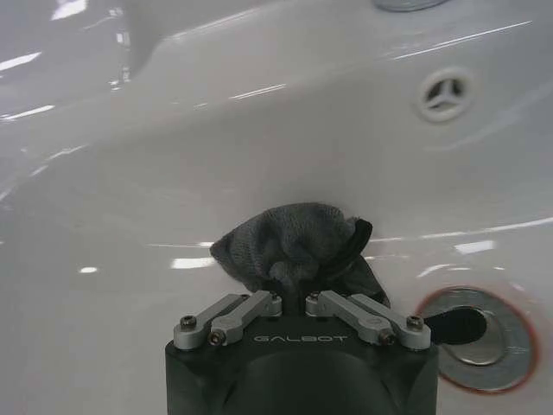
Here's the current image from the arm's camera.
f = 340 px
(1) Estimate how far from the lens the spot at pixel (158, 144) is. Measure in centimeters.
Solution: 23 centimeters
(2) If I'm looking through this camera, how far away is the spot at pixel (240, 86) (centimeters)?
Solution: 21 centimeters
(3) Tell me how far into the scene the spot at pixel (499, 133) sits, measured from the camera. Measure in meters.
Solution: 0.19 meters
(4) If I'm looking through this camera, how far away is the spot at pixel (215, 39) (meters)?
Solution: 0.23 meters
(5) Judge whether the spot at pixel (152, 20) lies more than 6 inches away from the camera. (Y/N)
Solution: Y
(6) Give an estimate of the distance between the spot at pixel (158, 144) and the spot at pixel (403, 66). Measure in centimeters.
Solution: 16 centimeters
